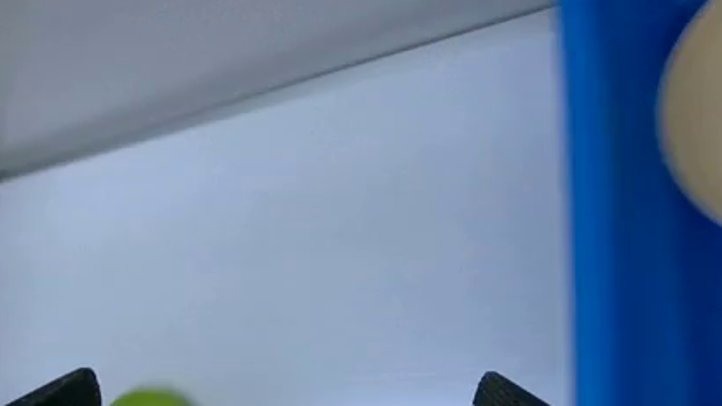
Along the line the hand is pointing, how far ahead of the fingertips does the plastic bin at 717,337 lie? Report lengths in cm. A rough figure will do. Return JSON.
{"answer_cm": 17}

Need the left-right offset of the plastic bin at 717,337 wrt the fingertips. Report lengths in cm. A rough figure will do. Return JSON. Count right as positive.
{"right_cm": 25}

